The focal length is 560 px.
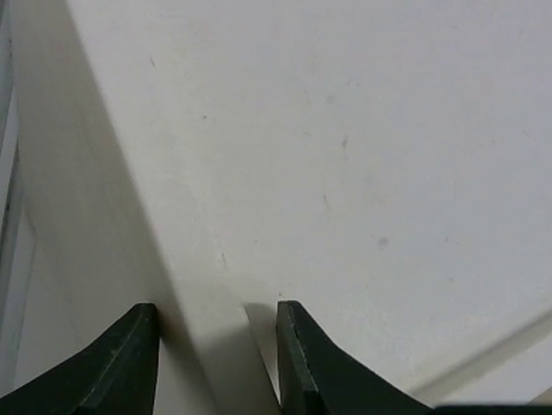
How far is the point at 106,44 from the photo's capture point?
0.446 feet

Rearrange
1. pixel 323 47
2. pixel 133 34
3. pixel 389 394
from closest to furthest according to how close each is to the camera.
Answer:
pixel 389 394 → pixel 133 34 → pixel 323 47

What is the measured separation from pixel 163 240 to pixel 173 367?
0.124 feet

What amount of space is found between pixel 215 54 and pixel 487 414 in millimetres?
183

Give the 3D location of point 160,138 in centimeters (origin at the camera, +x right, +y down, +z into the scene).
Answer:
(-2.8, -1.7, 13.5)

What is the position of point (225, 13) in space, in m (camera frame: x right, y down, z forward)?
(-0.019, -0.070, 0.206)

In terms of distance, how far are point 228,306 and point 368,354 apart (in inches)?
3.23

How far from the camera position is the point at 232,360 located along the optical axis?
0.130 m

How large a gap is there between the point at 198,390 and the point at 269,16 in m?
0.141

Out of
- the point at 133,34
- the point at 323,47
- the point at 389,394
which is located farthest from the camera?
the point at 323,47

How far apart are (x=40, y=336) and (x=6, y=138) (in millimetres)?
148

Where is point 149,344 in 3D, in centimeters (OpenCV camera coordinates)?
(-2.9, 3.2, 12.5)

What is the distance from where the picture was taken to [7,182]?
1.243 ft

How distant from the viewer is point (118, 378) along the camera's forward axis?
0.094 metres

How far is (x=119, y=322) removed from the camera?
0.123 meters

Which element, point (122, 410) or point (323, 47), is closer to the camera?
point (122, 410)

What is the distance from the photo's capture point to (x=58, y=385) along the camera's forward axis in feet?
0.281

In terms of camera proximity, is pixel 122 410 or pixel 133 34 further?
pixel 133 34

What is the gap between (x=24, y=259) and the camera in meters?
0.363

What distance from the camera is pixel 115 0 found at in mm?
140

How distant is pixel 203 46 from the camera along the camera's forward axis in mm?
201
